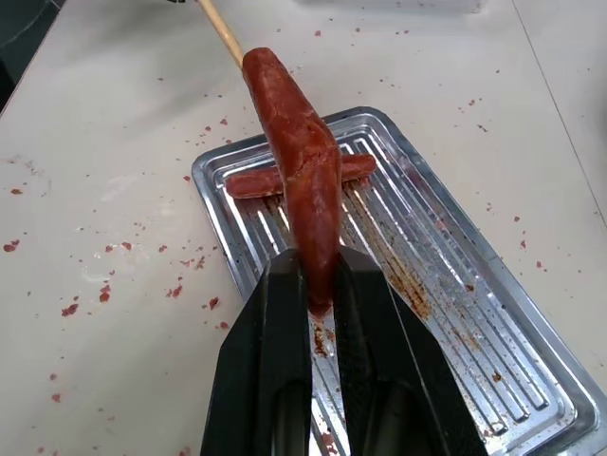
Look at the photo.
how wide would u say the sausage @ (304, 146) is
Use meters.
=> Something like 0.016 meters.
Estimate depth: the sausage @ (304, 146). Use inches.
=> Somewhere near 4.0 inches.
